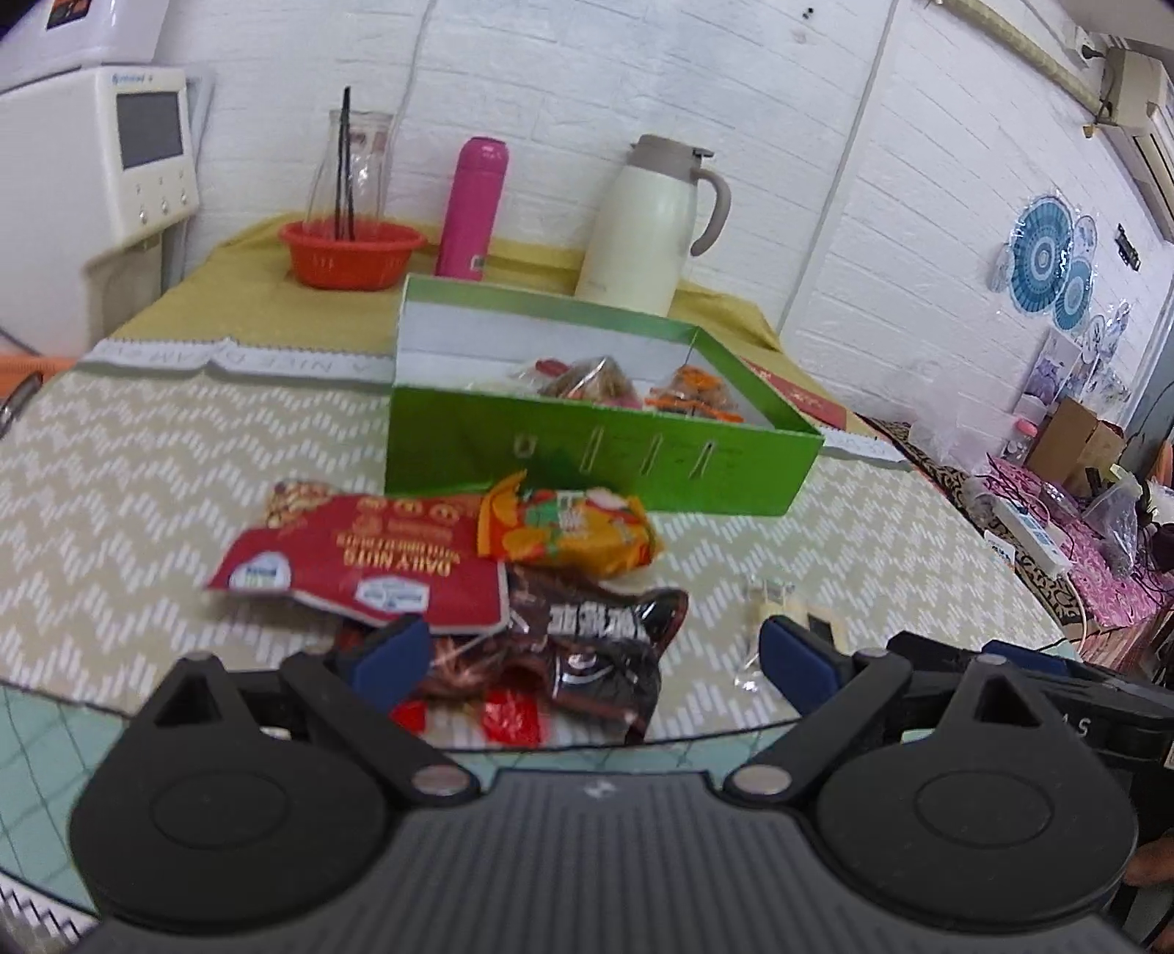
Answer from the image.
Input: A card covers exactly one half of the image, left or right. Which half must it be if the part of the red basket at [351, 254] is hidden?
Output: left
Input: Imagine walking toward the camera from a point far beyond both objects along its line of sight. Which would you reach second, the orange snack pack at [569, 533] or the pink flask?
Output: the orange snack pack
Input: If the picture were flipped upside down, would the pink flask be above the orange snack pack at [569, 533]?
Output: no
